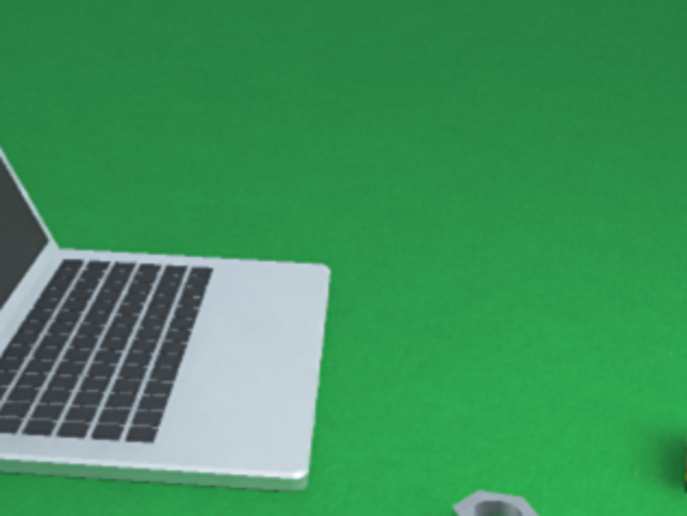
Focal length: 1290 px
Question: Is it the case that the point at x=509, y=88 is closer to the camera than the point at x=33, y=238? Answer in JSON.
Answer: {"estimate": false}

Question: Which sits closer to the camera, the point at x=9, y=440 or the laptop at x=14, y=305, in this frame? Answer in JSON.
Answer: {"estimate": "point at x=9, y=440"}

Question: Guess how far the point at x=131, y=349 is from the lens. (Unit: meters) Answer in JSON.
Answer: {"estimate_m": 0.805}

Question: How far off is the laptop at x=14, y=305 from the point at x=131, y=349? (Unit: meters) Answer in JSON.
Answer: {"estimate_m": 0.103}

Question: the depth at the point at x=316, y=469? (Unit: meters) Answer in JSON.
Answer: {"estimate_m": 0.705}

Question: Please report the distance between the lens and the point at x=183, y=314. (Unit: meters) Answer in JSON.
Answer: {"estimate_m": 0.860}

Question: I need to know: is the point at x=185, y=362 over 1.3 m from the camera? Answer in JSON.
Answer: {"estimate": false}

